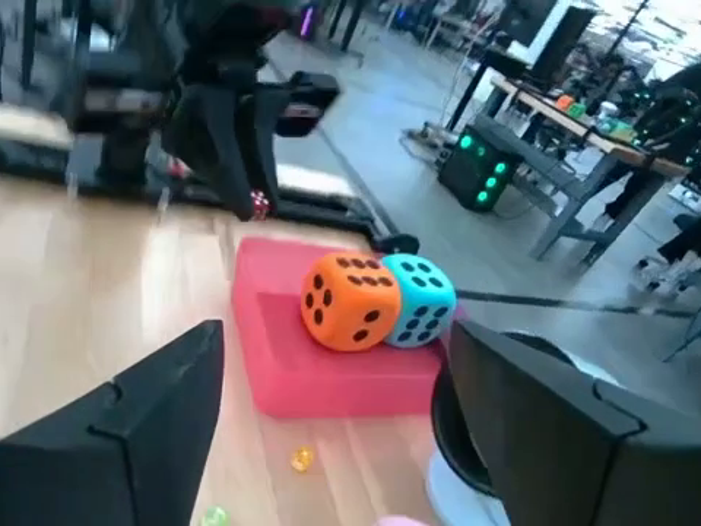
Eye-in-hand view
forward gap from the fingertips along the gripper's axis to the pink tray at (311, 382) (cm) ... 22.9
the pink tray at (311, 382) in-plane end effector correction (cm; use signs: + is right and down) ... [-0.1, 17.2]
